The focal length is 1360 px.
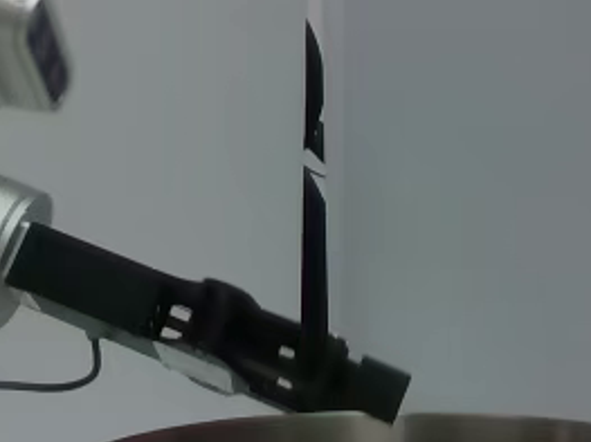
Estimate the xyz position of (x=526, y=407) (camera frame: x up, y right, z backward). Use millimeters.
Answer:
(-117, 144, -861)

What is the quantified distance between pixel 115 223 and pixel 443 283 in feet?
0.741

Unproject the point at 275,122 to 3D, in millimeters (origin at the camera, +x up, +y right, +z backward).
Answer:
(71, -15, -993)

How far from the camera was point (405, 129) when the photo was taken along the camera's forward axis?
958 mm

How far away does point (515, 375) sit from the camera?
0.871 meters

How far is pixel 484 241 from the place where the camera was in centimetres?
89.2

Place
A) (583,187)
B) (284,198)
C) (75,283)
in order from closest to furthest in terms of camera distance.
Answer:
(75,283), (583,187), (284,198)

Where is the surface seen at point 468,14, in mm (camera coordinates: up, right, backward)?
(131, 109, -895)

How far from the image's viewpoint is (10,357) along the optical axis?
34.78 inches

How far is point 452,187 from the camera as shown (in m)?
0.917

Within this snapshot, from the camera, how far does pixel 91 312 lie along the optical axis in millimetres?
508

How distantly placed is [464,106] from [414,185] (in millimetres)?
73

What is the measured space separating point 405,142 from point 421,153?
0.063 feet

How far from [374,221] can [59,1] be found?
0.902 ft

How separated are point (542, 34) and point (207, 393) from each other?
338 millimetres

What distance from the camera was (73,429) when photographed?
911mm

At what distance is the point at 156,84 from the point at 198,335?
0.452 meters

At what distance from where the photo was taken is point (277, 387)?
524 mm

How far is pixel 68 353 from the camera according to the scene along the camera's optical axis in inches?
35.72

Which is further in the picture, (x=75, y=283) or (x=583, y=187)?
(x=583, y=187)

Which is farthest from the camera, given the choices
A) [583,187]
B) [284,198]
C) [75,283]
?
[284,198]

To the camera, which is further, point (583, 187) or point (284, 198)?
point (284, 198)
